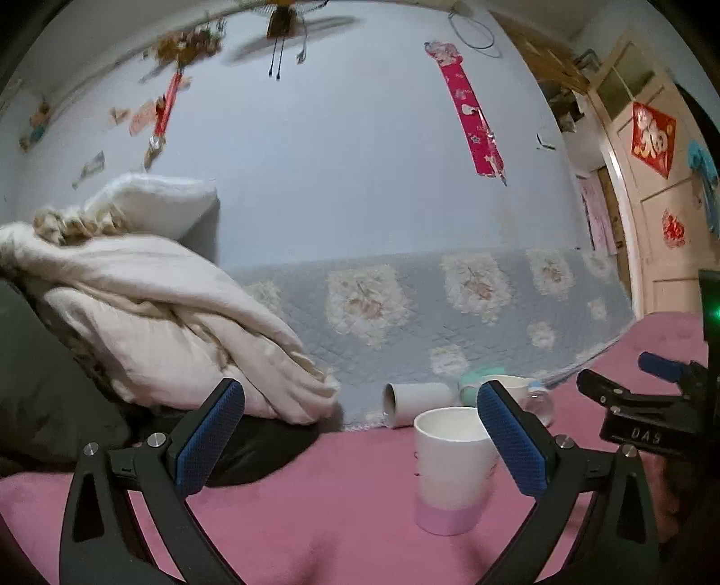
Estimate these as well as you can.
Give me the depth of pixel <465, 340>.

24.2 inches

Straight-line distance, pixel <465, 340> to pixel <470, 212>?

16.3 inches

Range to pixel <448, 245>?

30.2 inches

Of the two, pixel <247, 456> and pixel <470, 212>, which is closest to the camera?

pixel <247, 456>

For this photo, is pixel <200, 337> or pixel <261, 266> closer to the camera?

pixel <200, 337>

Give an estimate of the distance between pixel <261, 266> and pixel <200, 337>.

14.2 inches

